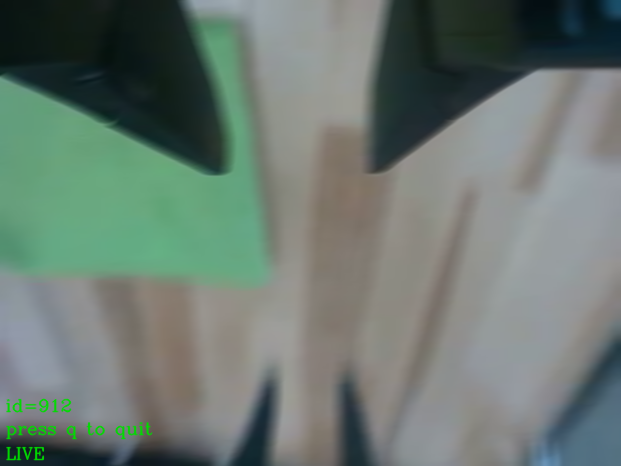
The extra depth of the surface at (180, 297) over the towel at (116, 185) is 5.7 cm.
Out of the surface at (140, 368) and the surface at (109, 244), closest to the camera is the surface at (109, 244).
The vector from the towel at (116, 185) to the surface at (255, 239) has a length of 9.9 cm.
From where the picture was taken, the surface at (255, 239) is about 30.4 cm away.
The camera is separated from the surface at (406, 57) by 6.5 cm.
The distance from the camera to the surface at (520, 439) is 42.3 cm.
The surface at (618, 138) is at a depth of 23.3 cm.
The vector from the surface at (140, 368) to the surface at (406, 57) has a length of 41.8 cm.
